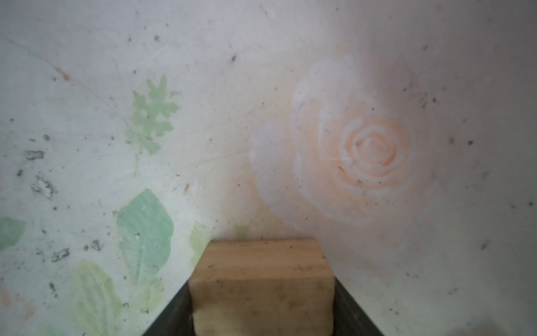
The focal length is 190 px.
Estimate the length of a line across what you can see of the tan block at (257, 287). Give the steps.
True span ≈ 5.9 cm
Edges: (190, 287), (334, 287)
Apparent span = 334 - 190 = 144 px
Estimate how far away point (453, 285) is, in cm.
11.3
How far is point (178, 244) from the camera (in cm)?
10.5
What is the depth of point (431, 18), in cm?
8.4
